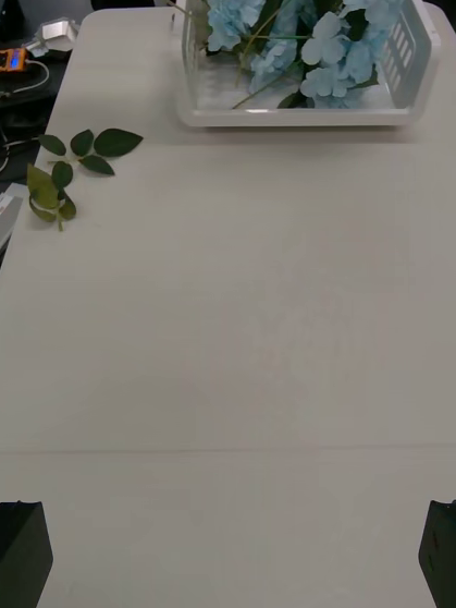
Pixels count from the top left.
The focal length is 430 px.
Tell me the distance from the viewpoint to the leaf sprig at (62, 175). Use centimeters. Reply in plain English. Around 60.9 cm.
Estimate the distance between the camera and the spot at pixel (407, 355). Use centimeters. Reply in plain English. That's 46.5 cm.
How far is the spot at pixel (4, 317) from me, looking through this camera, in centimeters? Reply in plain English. The camera is 49.8 cm from the spot at pixel (4, 317).
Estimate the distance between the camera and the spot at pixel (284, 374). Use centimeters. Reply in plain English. 45.6 cm, roughly.
